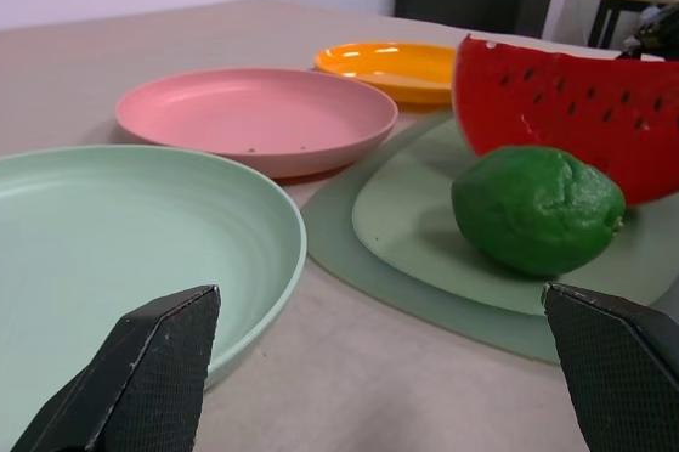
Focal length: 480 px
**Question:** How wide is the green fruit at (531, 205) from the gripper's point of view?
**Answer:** 0.06 m

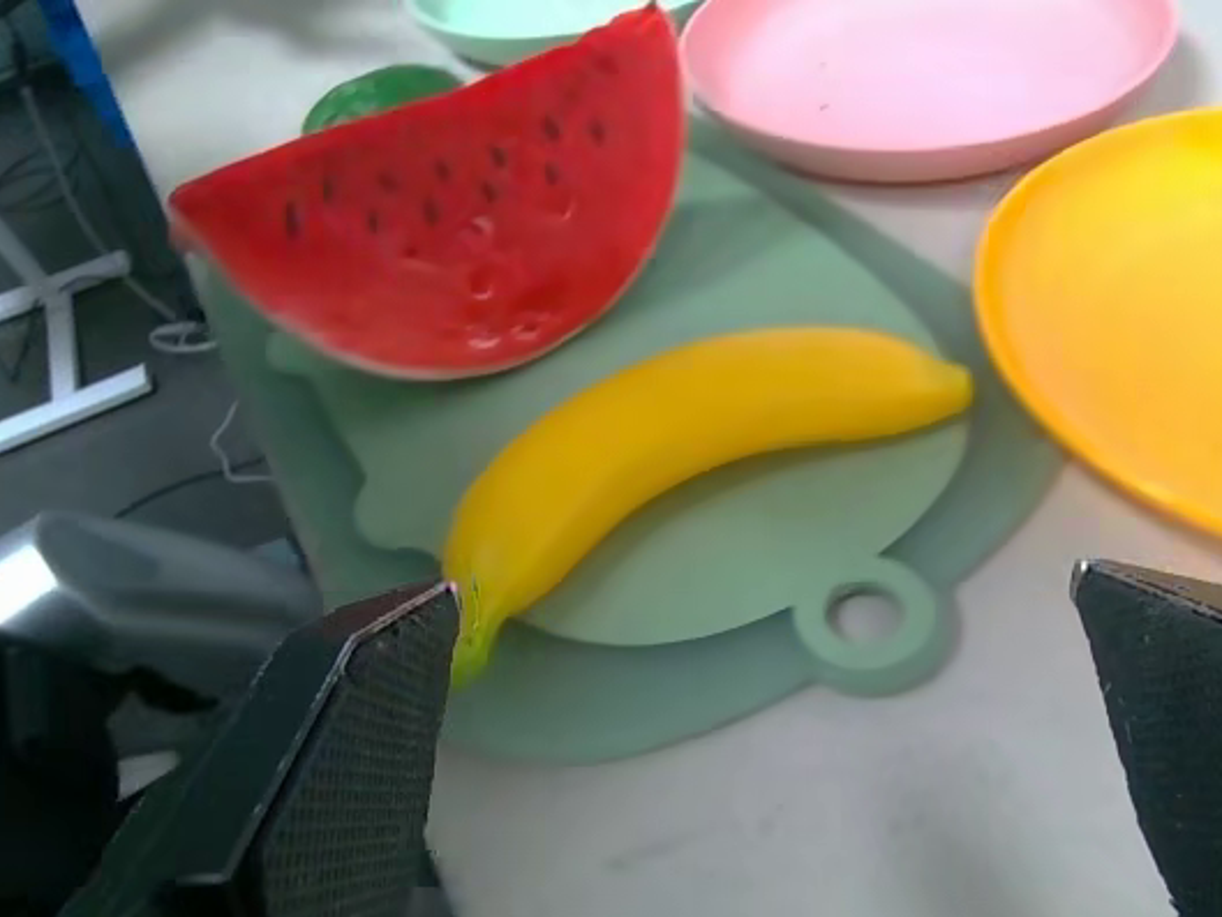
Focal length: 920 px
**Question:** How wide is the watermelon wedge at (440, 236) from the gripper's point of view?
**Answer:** 0.08 m

